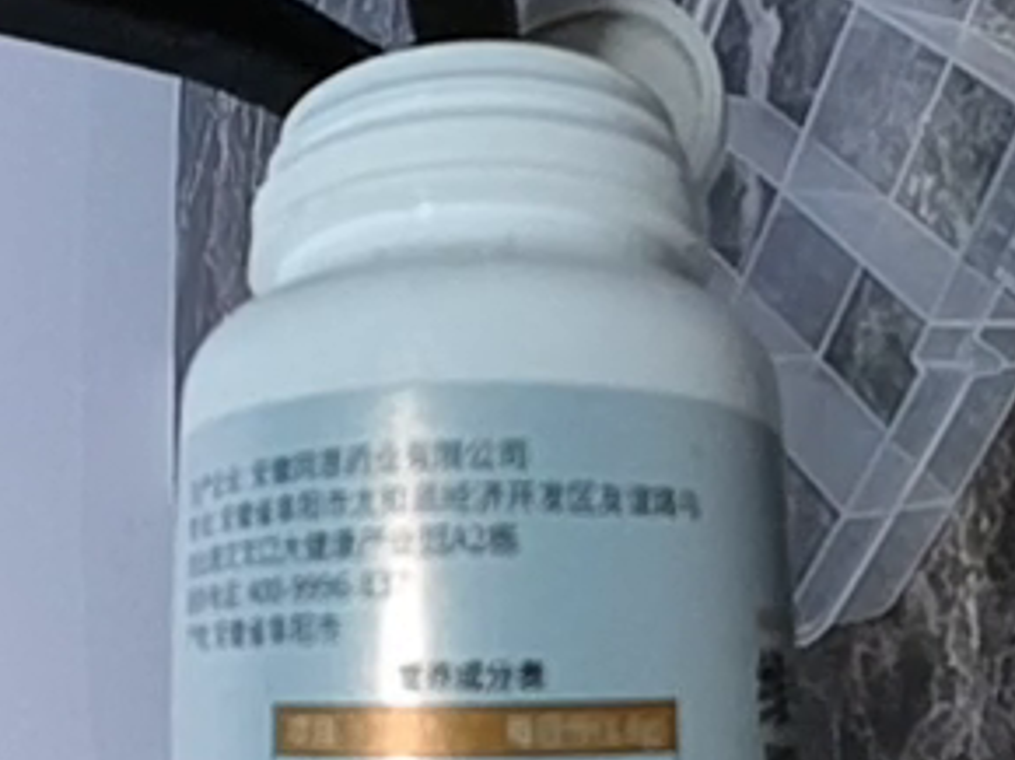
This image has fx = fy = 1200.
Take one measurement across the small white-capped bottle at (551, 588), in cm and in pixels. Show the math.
Physical size ≈ 4.3 cm
Edges: (176, 588), (785, 588)
Size in the image = 785 − 176 = 609 px
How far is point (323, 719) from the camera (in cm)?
7.0
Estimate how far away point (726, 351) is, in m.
0.083
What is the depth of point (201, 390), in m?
0.087
